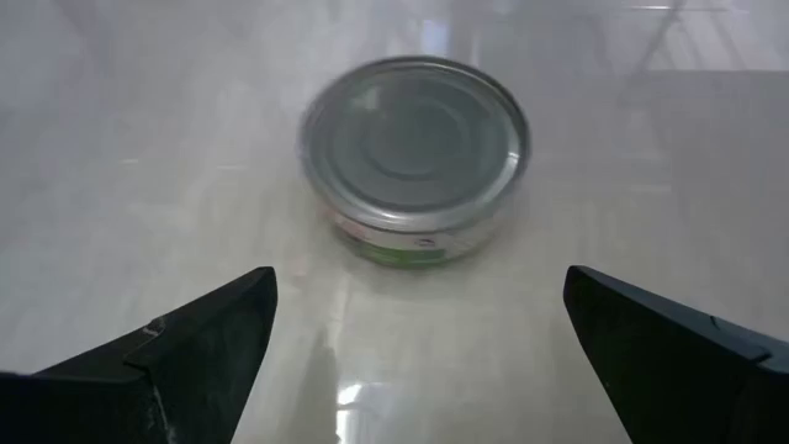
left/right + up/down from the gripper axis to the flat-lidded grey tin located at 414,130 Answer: left by 0.3 cm, up by 3.5 cm
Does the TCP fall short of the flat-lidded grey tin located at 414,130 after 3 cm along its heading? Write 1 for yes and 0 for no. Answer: 1
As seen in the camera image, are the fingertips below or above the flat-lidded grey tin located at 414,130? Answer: below
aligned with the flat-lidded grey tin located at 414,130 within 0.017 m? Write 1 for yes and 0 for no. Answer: 0
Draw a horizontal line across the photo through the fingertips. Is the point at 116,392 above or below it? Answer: below
